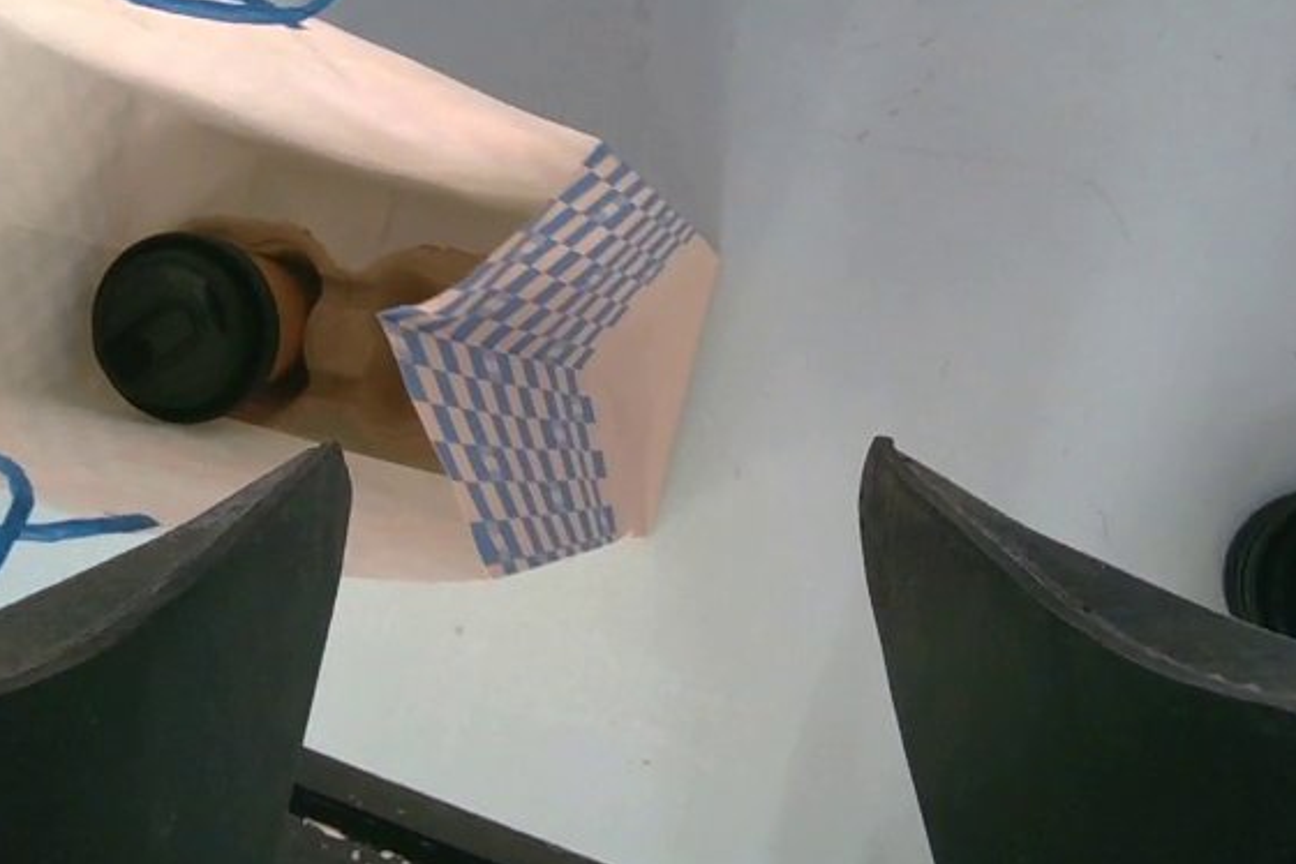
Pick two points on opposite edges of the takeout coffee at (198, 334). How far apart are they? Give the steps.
Physical span ≈ 8.6 cm
Edges: (188, 425), (210, 236)
Span in pixels = √((210 - 188)² + (425 - 236)²) = 190 px
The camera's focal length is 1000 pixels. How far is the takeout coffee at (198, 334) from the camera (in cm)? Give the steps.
Distance from the camera = focal length · physical span / span in pixels = 1000 · 8.6 / 190 = 45.3 cm
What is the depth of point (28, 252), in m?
0.428
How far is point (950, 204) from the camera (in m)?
0.507
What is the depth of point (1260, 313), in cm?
47.5
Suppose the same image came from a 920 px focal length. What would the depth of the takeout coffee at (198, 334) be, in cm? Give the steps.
Distance from the camera = focal length · physical span / span in pixels = 920 · 8.6 / 190 = 41.6 cm
